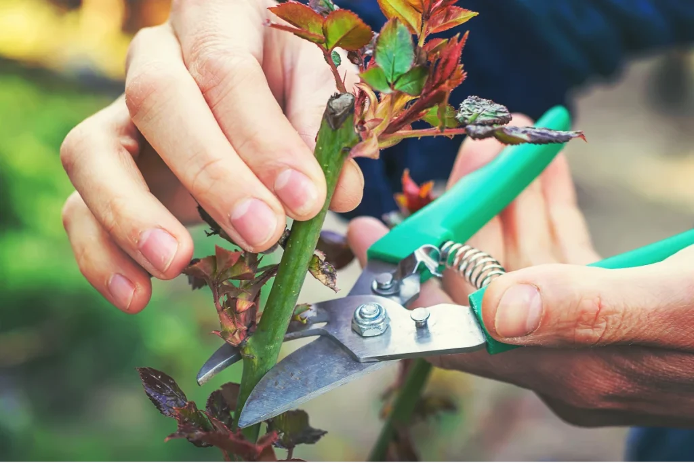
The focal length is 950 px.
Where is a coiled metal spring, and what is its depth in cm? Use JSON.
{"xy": [470, 264], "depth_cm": 33.4}
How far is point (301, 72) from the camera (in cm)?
34.6
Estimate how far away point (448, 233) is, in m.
0.36
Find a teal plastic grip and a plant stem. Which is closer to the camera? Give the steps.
Teal plastic grip: at (473, 198), depth ~ 38.8 cm
Plant stem: at (296, 251), depth ~ 26.3 cm
Comparison: 26.3 < 38.8
Answer: plant stem
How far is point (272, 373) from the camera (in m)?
0.28
